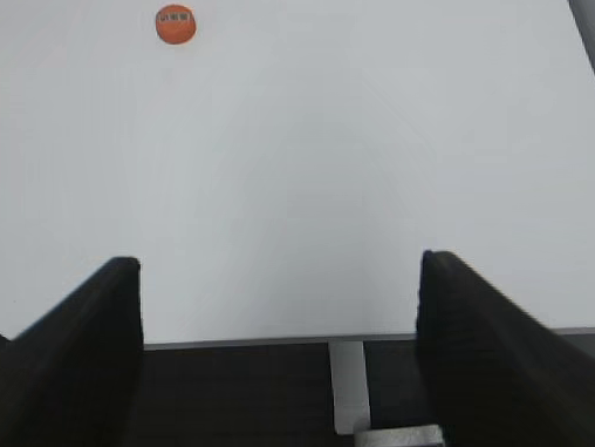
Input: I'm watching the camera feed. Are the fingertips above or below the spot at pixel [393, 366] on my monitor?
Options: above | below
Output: above
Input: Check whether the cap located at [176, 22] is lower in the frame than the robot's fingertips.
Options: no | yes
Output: no
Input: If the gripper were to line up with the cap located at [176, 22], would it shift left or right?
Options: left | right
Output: left
